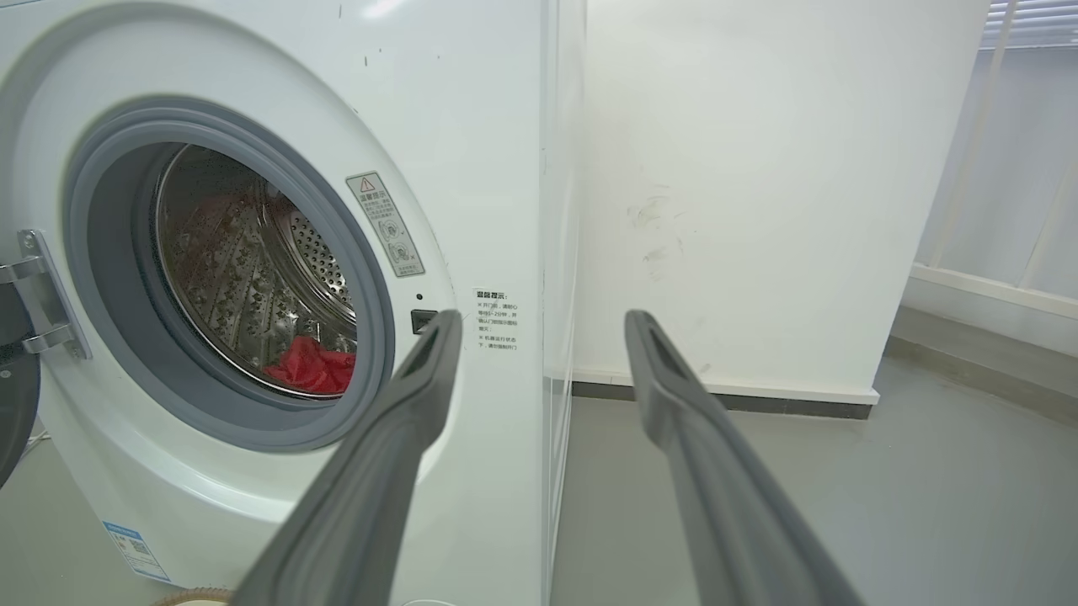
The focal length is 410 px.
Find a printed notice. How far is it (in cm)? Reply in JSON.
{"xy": [372, 194], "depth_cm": 30.8}
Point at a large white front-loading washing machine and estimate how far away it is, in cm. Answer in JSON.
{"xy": [290, 178], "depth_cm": 30.9}
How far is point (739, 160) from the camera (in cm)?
79.3
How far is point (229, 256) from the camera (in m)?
0.670
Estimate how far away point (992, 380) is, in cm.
101.8
